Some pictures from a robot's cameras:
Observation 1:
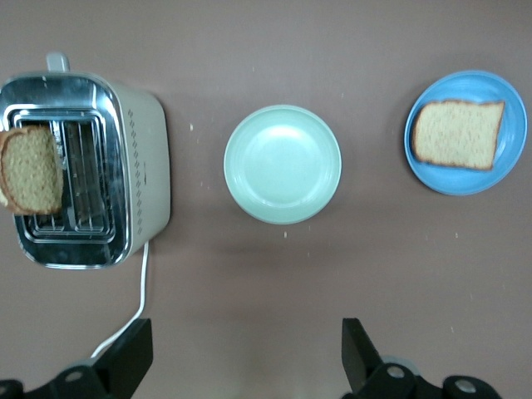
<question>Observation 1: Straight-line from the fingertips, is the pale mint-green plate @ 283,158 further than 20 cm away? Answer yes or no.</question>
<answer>yes</answer>
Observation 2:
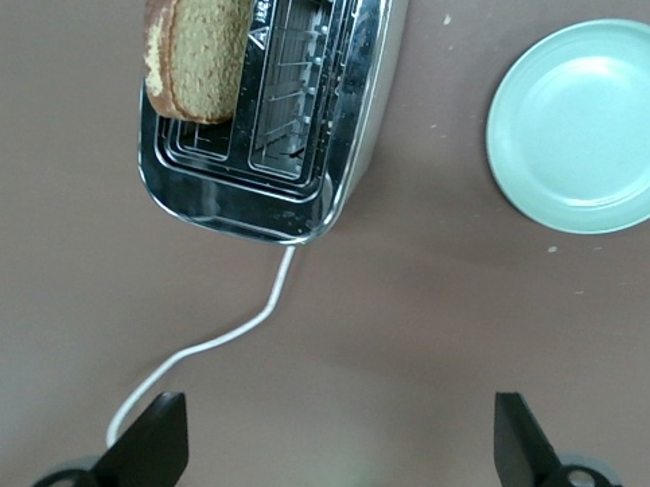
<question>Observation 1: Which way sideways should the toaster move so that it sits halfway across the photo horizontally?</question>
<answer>right</answer>
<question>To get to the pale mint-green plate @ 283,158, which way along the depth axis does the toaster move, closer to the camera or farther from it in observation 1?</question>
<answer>farther</answer>
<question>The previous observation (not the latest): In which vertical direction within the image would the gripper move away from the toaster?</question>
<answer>down</answer>
